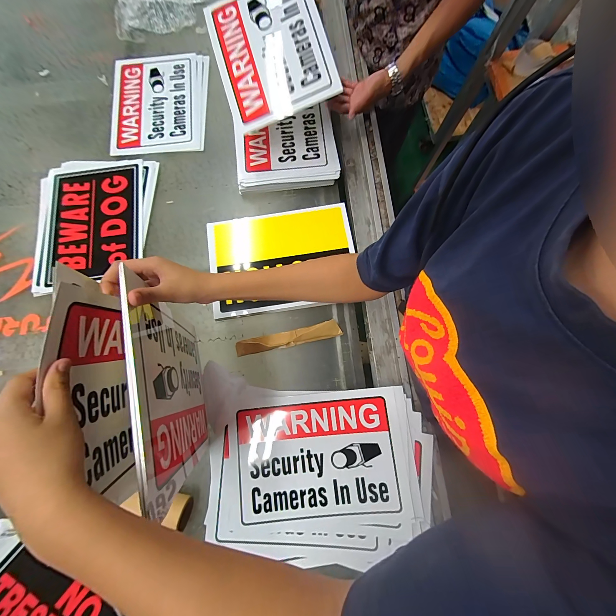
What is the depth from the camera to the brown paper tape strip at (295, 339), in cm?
60.1
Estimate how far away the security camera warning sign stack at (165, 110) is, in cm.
77.2
